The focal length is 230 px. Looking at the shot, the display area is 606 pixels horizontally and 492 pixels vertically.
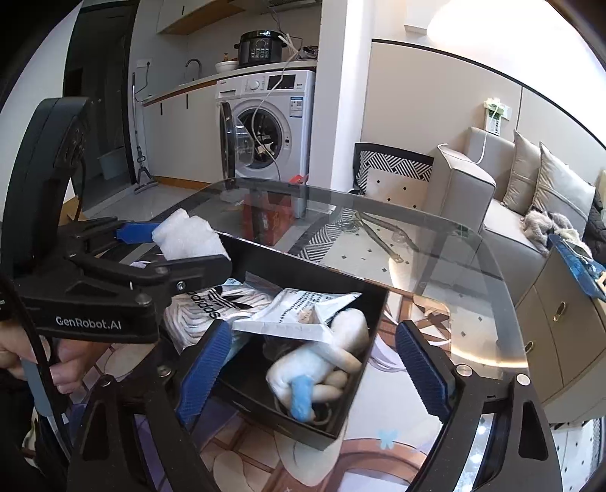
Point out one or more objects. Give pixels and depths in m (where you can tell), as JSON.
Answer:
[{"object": "glass table", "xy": [455, 265]}, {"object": "side cabinet", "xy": [568, 310]}, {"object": "washing machine", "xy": [265, 125], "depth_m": 1.044}, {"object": "box", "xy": [375, 322]}, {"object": "silver printed pouch", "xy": [303, 312], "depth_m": 0.167}]

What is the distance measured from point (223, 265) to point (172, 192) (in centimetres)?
201.6

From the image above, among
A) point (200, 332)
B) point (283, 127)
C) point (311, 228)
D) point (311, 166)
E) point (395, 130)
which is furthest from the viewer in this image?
point (395, 130)

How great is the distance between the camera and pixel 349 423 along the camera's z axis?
0.153 m

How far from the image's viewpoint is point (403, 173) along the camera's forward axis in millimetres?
1413

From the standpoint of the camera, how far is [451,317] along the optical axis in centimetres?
25.6

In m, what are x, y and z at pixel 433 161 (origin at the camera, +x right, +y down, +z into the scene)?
(0.779, -0.655, 1.271)

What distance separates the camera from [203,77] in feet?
4.903

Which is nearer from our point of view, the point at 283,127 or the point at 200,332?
the point at 200,332

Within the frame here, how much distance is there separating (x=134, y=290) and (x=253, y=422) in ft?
0.457

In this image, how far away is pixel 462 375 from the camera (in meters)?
0.062

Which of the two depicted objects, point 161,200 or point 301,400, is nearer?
point 301,400

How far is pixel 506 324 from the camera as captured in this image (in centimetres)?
23.5

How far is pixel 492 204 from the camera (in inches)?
35.94

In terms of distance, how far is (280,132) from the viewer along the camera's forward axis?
104.0 centimetres

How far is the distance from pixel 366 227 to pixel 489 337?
301 millimetres

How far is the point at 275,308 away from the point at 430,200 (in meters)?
1.133

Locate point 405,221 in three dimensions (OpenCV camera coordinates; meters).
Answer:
(0.197, -0.087, 0.471)
